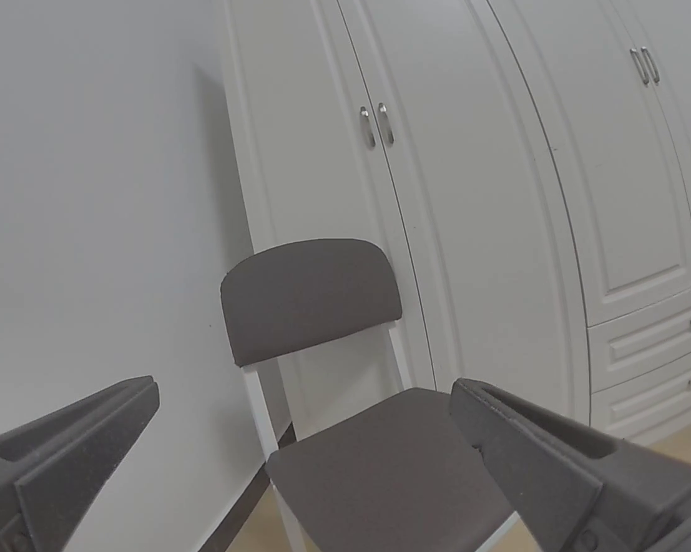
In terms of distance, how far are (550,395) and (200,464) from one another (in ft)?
2.99

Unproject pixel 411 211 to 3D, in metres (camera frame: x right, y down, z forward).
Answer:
(0.158, -0.151, 0.760)

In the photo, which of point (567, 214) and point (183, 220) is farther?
point (183, 220)

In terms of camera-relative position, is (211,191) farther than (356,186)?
Yes

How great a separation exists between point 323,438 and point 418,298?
38.3cm

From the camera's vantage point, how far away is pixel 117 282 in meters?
0.61

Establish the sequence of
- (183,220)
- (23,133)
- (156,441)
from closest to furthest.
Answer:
(23,133)
(156,441)
(183,220)

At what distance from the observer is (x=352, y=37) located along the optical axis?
2.371ft

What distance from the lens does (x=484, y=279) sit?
0.75 m

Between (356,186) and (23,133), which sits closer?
(23,133)

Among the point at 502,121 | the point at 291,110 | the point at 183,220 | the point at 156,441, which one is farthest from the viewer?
the point at 183,220

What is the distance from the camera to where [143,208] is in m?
0.72

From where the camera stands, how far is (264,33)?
76.0 cm

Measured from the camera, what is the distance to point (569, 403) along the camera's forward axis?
0.75 m

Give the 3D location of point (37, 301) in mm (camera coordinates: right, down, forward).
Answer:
(-534, 68, 421)

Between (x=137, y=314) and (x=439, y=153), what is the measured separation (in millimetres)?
808

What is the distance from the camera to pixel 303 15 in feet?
2.41

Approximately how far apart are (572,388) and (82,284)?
1.15 m

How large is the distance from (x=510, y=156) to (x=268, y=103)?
64.5 cm

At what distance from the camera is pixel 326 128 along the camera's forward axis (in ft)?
2.52

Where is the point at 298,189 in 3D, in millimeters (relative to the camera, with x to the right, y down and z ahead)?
(-118, -221, 800)

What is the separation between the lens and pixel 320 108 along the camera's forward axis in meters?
0.76

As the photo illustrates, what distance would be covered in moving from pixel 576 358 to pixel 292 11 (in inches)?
47.89
